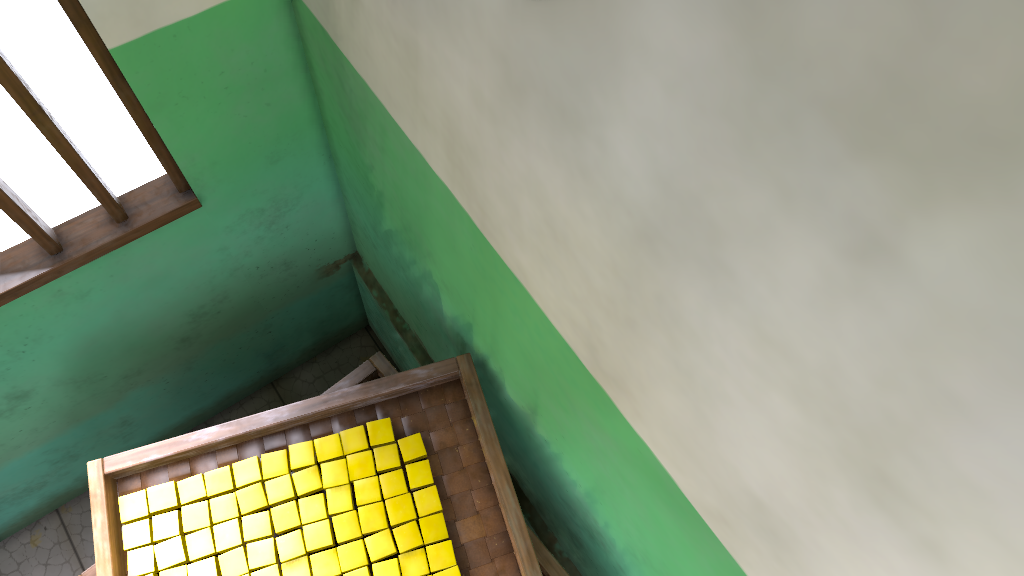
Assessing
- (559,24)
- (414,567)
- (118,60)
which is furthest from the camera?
(414,567)

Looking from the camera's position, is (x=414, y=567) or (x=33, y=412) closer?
(x=414, y=567)

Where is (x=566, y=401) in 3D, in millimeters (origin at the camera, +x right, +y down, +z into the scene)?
(93, 193, 1235)

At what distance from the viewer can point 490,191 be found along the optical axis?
101.9 centimetres

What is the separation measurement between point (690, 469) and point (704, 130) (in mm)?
519

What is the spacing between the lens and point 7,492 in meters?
2.195

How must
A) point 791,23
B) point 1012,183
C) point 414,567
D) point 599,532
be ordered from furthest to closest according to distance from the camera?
point 599,532 → point 414,567 → point 791,23 → point 1012,183

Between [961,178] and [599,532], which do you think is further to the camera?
[599,532]

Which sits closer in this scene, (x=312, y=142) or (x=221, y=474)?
(x=221, y=474)

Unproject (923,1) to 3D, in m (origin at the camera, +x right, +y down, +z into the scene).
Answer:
(0.205, -0.143, 0.362)

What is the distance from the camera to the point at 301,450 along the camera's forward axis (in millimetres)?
1508

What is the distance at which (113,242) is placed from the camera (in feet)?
5.295

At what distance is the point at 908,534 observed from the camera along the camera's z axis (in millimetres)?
605

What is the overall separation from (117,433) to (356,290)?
87.5 centimetres

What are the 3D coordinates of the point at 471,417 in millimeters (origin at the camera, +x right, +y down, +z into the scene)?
(-90, 287, 1609)

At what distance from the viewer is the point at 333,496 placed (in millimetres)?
1475

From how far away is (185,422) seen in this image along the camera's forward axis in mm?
2542

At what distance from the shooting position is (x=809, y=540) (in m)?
0.757

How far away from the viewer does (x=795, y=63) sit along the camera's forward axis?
0.450 m

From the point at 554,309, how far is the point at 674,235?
39.6 cm

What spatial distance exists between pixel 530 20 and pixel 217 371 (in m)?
2.037

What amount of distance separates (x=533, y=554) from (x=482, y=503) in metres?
0.153

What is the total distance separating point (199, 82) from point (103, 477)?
80.3 centimetres
